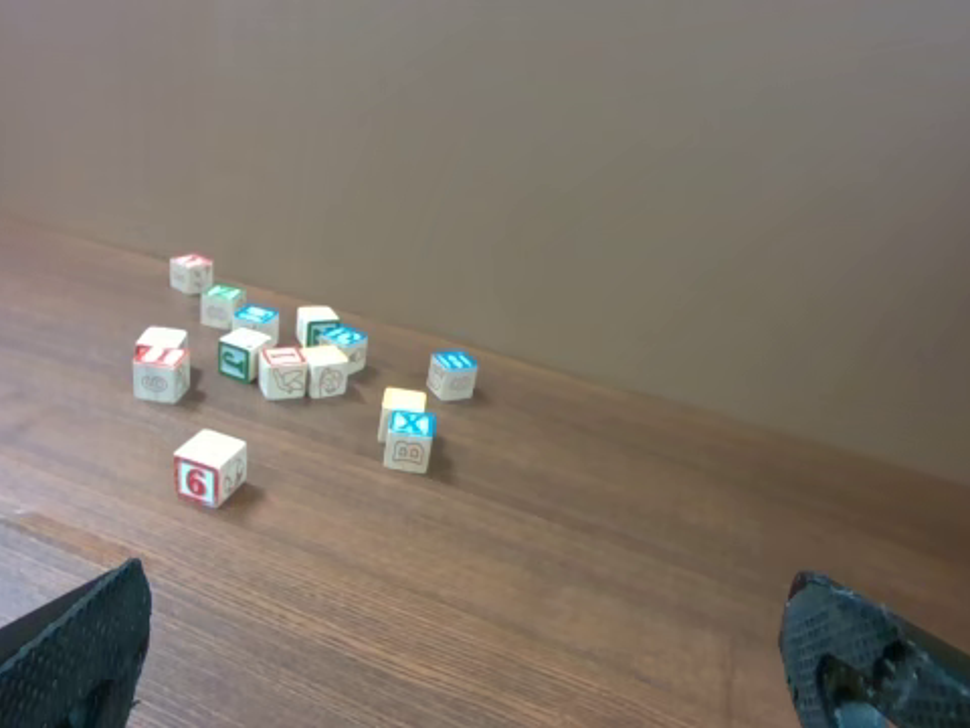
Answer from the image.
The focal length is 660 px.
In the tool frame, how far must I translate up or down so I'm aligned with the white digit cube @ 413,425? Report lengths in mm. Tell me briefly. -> Go 151 mm down.
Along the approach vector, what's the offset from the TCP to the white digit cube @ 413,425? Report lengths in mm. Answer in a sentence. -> The fingertips would draw even with the white digit cube @ 413,425 after a forward move of 313 mm.
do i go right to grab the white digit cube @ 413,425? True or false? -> False.
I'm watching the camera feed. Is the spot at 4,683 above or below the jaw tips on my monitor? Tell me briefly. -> In the image, the spot at 4,683 is below the jaw tips.
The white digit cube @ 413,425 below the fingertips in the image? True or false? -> False.
